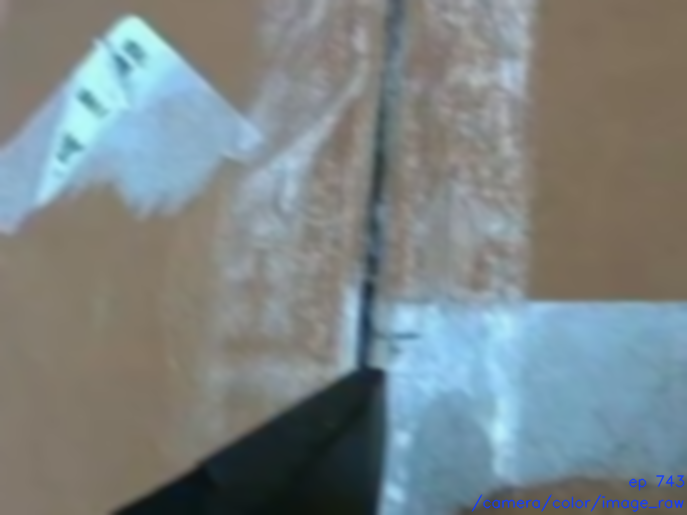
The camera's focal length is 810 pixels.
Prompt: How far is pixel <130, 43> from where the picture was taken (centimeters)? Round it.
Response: about 15cm

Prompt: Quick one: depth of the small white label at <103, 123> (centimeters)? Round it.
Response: about 15cm

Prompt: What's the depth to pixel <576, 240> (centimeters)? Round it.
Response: about 11cm

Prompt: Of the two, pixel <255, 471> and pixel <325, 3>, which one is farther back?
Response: pixel <325, 3>

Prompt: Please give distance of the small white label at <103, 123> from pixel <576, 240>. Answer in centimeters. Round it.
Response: about 8cm

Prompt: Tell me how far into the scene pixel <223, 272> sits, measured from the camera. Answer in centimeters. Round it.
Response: about 13cm

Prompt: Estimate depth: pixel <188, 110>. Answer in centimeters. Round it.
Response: about 14cm

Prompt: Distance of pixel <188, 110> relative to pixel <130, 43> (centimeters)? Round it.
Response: about 2cm

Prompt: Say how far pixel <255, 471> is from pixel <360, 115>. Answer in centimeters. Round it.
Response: about 7cm

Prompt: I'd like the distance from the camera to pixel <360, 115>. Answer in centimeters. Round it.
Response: about 13cm

